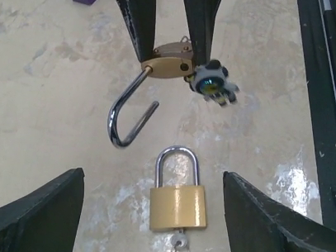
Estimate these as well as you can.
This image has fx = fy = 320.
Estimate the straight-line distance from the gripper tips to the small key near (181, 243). That's about 241 millimeters.
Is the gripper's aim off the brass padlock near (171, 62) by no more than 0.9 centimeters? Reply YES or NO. NO
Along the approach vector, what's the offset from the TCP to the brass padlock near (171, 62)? Approx. 65 millimeters.
